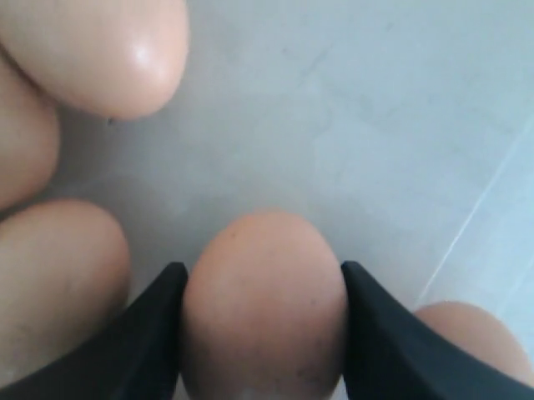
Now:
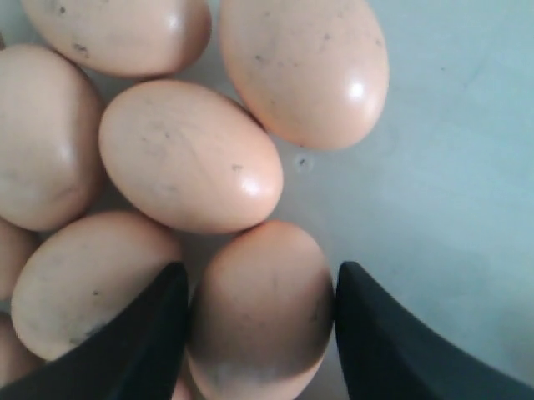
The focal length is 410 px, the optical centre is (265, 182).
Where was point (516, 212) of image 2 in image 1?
[314, 224]
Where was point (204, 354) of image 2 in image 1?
moved
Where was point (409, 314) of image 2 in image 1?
on the gripper
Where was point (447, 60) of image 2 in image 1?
[277, 61]
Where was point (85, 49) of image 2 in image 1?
out of view
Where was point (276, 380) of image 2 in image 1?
out of view
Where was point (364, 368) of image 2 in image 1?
on the gripper
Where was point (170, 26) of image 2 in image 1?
out of view
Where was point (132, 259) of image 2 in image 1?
out of view
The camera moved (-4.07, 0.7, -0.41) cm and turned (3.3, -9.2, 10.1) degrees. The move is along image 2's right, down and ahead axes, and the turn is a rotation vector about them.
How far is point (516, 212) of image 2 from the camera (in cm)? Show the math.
Same point in image 1: (314, 224)
Lens distortion: small
Without the rotation = (314, 224) rotated by (-3.3, 9.2, -10.1) degrees = (392, 234)
Disparity in x = 392 - 516 = -124 px
Pixels from centre = 392 - 265 = 127 px
Depth = (focal length · move right - pixels from centre · move ahead) / disparity = (410 · (-4.07) - 127 · (-0.41)) / (-124) = (-1668.7 - (-52.07)) / (-124) = -1616.63 / (-124) = 13.0 cm
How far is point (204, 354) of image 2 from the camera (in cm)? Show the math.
Same point in image 1: it moved, so can't triangulate
Depth ≈ 10.2 cm
